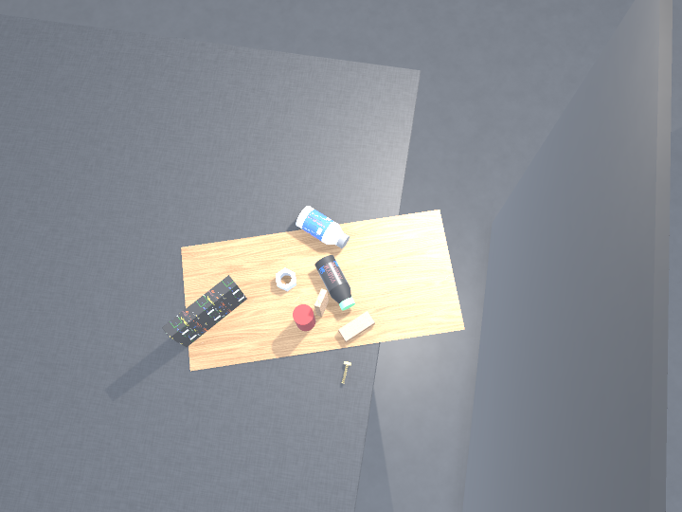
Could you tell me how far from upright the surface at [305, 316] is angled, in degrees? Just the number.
89
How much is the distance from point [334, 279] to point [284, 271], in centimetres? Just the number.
10.7
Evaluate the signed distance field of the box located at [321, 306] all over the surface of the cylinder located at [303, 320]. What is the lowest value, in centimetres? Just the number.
0.6
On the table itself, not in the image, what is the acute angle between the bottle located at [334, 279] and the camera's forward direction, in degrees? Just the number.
23
